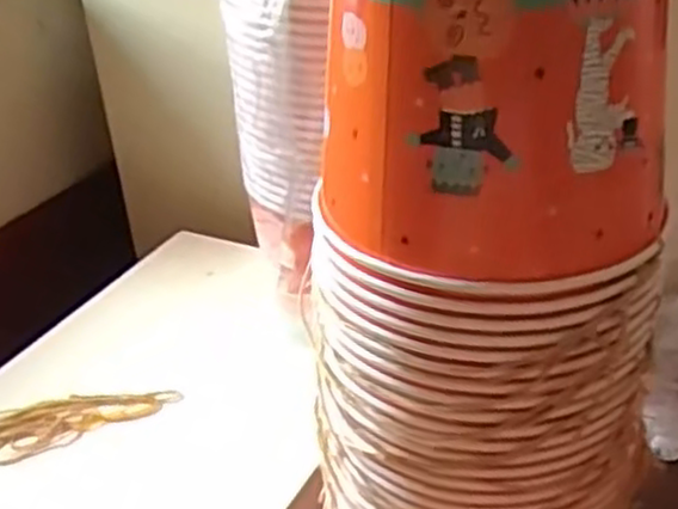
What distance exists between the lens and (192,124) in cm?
105.1

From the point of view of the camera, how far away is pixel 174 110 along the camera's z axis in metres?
1.031

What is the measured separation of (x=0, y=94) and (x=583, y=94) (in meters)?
1.015

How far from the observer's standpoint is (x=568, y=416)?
1.222 feet

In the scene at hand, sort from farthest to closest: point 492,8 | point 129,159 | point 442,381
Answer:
point 129,159 > point 442,381 > point 492,8

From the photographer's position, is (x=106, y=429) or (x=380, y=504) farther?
(x=106, y=429)

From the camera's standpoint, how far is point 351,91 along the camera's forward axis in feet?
1.165

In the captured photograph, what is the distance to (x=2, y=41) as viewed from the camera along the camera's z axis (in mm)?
1115

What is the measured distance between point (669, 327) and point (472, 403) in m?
0.289

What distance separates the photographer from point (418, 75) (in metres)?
0.325

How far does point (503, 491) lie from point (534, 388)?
0.061m

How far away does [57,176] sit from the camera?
1360 mm

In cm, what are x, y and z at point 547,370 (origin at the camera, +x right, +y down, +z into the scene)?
(8.7, 4.8, 36.1)

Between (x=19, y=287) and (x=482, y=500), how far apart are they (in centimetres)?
74.5

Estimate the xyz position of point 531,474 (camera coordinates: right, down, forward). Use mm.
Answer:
(86, 98, 387)

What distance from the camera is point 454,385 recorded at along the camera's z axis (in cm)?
37.3

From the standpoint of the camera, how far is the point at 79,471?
634 millimetres

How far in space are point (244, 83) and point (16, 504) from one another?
33.2 cm

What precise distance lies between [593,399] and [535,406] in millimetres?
28

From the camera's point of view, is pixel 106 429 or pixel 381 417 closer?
pixel 381 417

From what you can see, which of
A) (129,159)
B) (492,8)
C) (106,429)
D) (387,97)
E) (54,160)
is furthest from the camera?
(54,160)

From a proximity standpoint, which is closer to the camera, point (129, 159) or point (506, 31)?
point (506, 31)

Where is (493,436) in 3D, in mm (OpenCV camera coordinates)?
(67, 79, 377)
